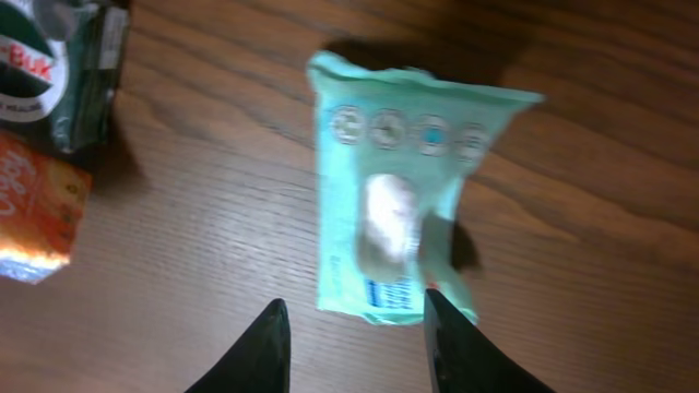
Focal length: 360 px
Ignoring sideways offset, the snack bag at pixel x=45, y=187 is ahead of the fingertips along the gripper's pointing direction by 6.3 cm.
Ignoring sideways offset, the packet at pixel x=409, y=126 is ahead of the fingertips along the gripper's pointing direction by 5.9 cm.
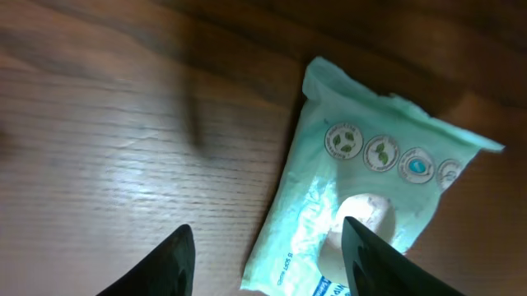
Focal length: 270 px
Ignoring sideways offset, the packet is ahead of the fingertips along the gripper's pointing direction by 3.4 cm.
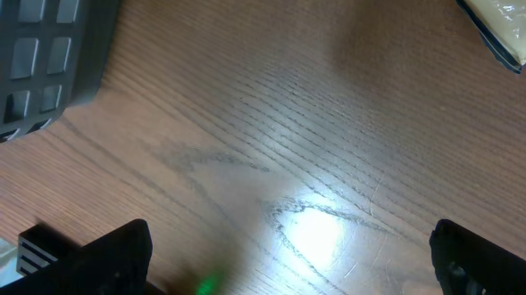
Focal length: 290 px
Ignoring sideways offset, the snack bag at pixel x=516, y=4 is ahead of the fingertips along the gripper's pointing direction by 7.2 cm.
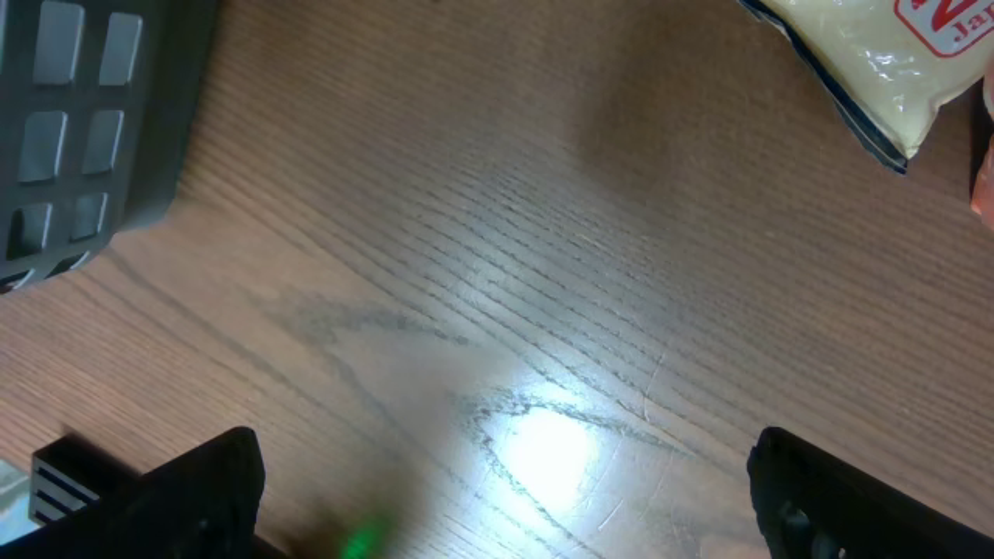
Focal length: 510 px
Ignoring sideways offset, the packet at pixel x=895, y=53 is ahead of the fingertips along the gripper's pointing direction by 7.4 cm.
